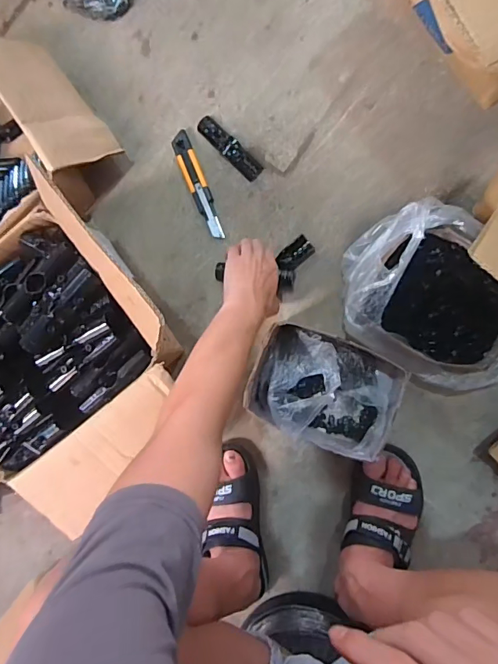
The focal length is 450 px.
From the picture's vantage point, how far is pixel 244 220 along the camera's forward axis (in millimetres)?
739

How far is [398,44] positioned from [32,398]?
0.76 m

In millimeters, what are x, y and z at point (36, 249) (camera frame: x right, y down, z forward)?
(-311, -120, 660)

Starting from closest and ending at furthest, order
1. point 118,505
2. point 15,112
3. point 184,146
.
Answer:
point 118,505 → point 15,112 → point 184,146

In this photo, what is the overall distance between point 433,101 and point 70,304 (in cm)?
60.9

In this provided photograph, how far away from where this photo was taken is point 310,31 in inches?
28.32

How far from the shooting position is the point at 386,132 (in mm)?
702

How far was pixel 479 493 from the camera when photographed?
68.9 cm

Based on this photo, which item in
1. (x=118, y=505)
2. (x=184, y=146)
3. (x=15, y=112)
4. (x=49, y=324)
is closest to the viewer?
(x=118, y=505)

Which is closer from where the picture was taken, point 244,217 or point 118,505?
point 118,505

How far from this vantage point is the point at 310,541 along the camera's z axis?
0.74 metres

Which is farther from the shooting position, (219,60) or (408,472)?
(219,60)

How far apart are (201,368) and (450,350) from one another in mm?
396

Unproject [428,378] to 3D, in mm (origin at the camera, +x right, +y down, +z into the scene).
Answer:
(249, 64, 625)

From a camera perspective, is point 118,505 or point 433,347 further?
point 433,347

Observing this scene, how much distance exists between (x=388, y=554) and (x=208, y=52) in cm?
83.4

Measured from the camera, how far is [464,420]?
0.70 m

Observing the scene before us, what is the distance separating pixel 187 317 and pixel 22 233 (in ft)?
0.92

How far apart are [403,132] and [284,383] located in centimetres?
43.2

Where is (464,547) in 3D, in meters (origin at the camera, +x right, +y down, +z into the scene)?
(0.333, 0.333, 0.697)

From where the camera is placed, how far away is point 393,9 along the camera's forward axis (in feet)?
2.25

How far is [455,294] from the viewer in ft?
2.15

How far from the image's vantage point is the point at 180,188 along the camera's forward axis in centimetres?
75.9
